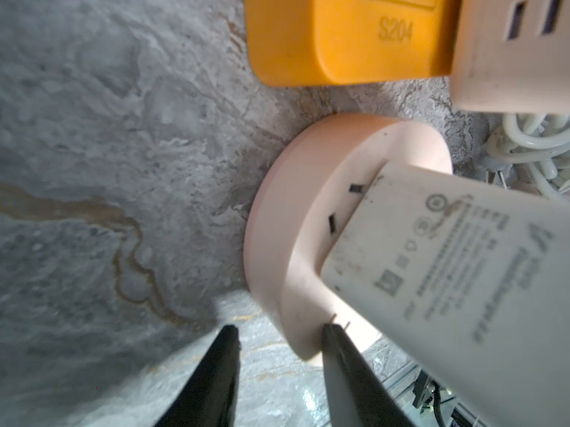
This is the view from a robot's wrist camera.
**Please report the distance between the lens and the spot at (503, 39).**
Looks like 0.062 m.

**Where along the depth axis is the spot at (161, 58), counting from the camera?**
Around 0.061 m.

**From where this photo was taken, how far away is the spot at (508, 98)?**
Roughly 0.069 m from the viewpoint.

**At what distance from the camera does the spot at (199, 15) appear?**
Roughly 0.062 m from the viewpoint.

**Who's closer to the camera, the spot at (355, 205) or the spot at (146, 124)?**
The nearer one is the spot at (146, 124).

